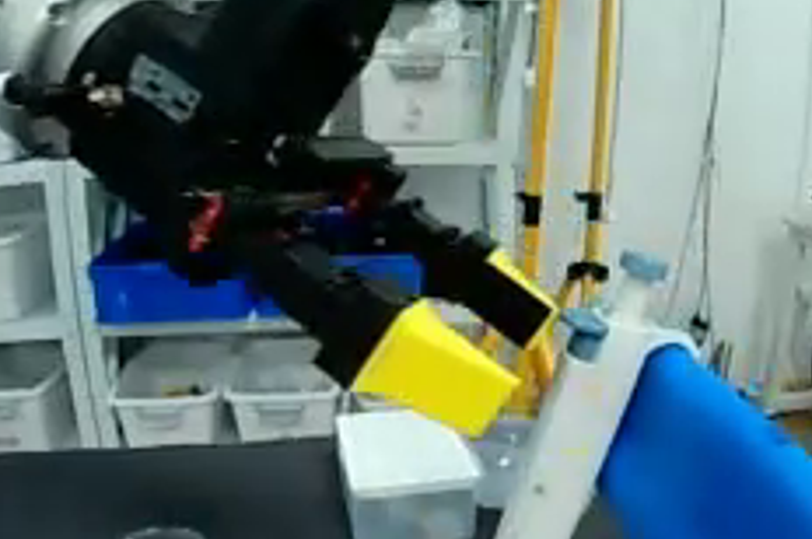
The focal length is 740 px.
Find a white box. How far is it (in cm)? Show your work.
Pixel: (411, 470)
Opposite edges: (344, 486), (477, 471)
Span in the image = √((477 − 344)² + (486 − 471)²) = 134 px
True span ≈ 10.5 cm
Distance from the camera = focal length × true span / span in the image = 740 × 10.5 / 134 = 58.0 cm
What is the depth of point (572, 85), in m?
2.265
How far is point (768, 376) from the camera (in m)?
2.805
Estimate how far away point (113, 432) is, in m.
1.857
